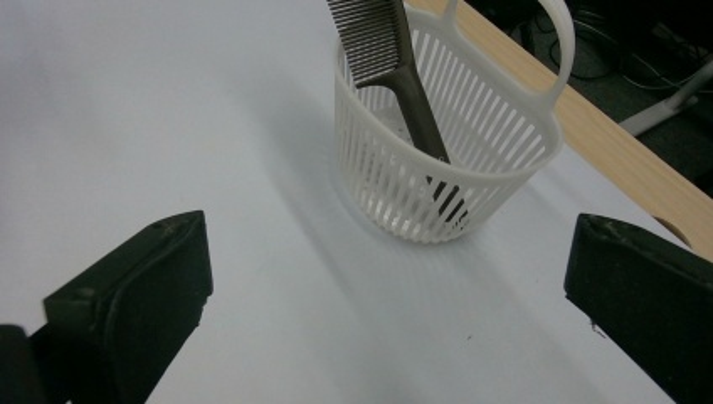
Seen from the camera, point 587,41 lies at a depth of 148.7 centimeters.
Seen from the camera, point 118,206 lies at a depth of 25.0 centimeters.
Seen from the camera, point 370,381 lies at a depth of 20.7 centimeters.
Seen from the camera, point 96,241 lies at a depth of 23.6 centimeters.
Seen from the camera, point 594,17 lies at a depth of 151.7 centimeters.
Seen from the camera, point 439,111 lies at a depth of 27.9 centimeters.
